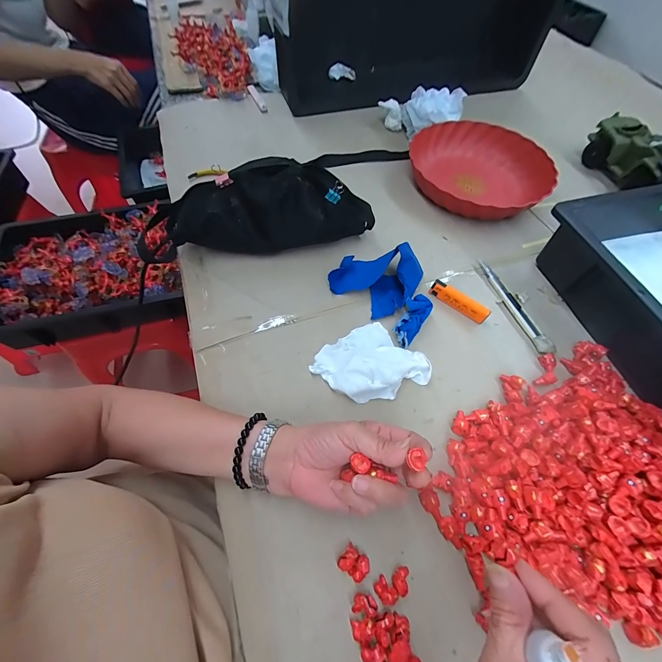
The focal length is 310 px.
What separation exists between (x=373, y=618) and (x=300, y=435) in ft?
0.511

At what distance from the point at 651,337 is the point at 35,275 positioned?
39.05 inches

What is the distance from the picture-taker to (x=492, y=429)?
0.331 meters

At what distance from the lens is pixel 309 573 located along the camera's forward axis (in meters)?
0.279

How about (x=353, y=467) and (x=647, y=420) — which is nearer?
(x=353, y=467)

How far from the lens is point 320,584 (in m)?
0.275

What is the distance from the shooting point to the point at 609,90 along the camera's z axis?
82.5cm

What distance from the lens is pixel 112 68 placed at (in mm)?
721

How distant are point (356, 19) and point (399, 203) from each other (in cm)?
41.0

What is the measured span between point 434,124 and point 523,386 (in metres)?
0.504

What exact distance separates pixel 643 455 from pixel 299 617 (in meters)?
0.357

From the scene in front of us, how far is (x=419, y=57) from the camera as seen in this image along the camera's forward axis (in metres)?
0.744

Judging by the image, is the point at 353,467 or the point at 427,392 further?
the point at 427,392

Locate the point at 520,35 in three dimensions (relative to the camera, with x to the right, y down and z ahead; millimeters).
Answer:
(424, -661, 701)

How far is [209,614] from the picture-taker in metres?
0.254

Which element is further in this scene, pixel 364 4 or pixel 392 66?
pixel 392 66

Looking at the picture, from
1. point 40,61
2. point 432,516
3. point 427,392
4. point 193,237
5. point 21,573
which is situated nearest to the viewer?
point 21,573

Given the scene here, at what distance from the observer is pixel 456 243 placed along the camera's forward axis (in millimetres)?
494

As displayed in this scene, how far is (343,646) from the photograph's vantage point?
0.255 meters

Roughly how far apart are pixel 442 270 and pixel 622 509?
0.321 metres

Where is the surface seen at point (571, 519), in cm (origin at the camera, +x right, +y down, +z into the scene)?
(21.6, 16.9, 28.2)

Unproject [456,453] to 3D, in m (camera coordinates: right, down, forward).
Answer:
(0.129, 0.126, 0.322)

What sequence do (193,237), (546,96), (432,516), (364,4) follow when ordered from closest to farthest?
(432,516), (193,237), (364,4), (546,96)
